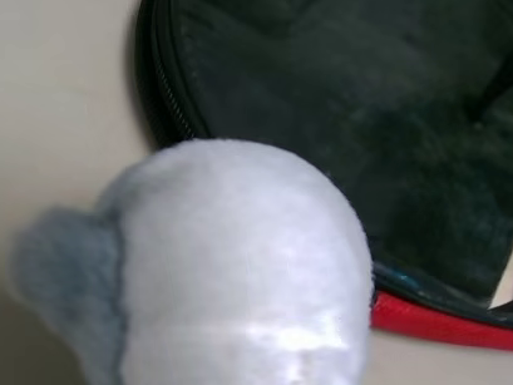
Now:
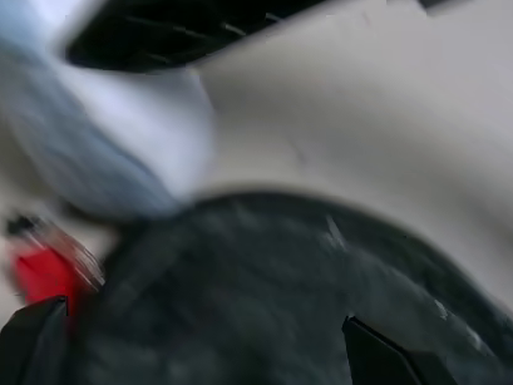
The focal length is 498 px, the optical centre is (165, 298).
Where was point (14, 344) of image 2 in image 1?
on the gripper
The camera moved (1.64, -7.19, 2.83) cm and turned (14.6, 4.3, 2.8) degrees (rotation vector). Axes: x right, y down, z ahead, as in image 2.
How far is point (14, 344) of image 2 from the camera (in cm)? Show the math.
In image 1: it moves with the camera, so can't triangulate
Depth ~ 9.6 cm
